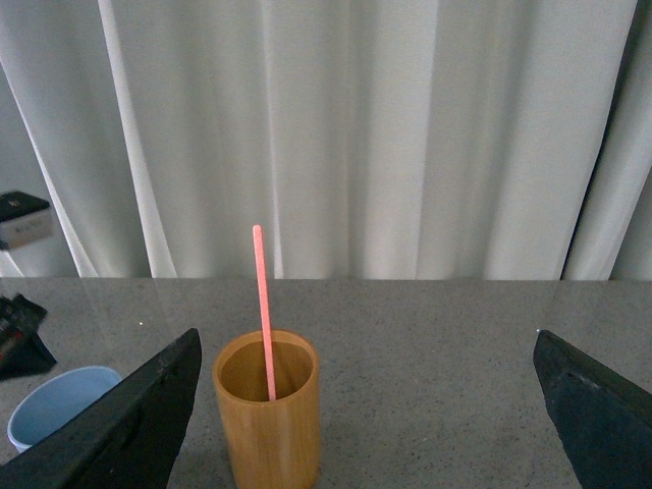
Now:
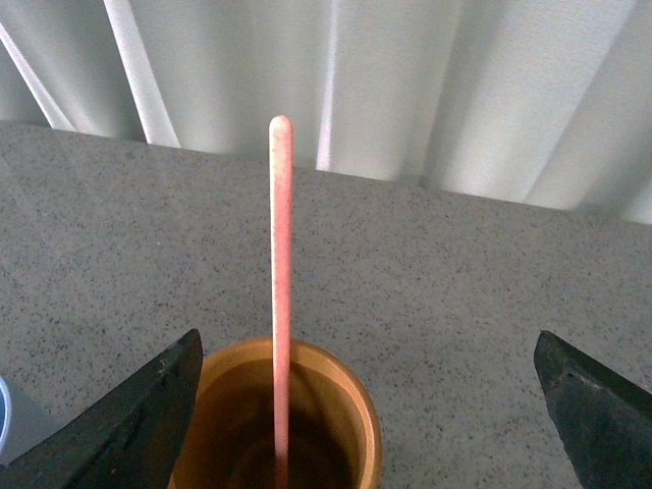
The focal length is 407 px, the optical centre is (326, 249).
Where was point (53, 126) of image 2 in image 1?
[81, 276]
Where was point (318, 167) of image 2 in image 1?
[276, 277]
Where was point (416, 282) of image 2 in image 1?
[349, 334]
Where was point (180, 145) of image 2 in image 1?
[177, 275]
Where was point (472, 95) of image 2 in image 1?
[363, 217]
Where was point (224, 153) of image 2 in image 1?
[209, 277]
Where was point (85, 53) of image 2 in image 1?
[114, 223]
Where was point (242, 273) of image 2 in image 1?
hidden
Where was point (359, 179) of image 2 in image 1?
[305, 280]
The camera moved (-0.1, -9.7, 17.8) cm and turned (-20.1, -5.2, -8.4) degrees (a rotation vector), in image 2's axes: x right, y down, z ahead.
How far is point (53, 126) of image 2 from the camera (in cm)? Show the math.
Match in image 1: (81, 276)
Lens distortion: small
Without the rotation = (81, 276) rotated by (20.1, 5.2, 8.4) degrees = (127, 98)
Parallax in x = 127 - 53 = 74 px
Pixels from centre = 127 - 326 = -199 px
Depth = (focal length * move right - pixels from centre * move ahead) / parallax = (407 * (-0.1) - (-199) * 17.8) / 74 = (-40.7 - (-3542.2)) / 74 = 3501.5 / 74 = 47.3 cm
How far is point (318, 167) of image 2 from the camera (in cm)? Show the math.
Match in image 1: (276, 277)
Lens distortion: small
Without the rotation = (276, 277) rotated by (20.1, 5.2, 8.4) degrees = (319, 127)
Parallax in y = 127 - 167 = -40 px
Pixels from centre = 127 - 249 = -122 px
Depth = (focal length * move down - pixels from centre * move ahead) / parallax = (407 * (-9.7) - (-122) * 17.8) / (-40) = (-3947.9 - (-2171.6)) / (-40) = -1776.3 / (-40) = 44.4 cm
